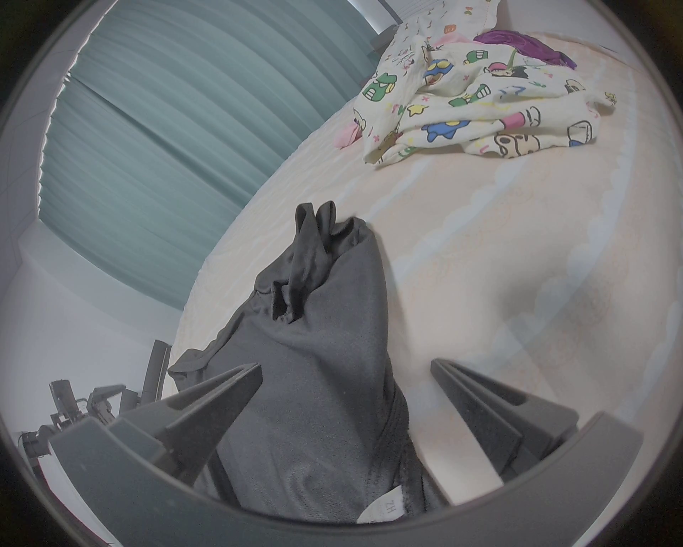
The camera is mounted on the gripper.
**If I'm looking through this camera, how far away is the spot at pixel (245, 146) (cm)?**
I'd say 105.4 cm.

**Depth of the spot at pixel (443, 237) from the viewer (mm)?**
115 mm.

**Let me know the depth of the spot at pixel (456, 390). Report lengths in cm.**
Somewhere near 6.2 cm.

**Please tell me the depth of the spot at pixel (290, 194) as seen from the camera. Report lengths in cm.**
41.1 cm.

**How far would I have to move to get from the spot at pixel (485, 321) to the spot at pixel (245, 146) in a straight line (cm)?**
About 153.5 cm.

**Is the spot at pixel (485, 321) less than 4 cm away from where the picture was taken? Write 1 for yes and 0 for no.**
0

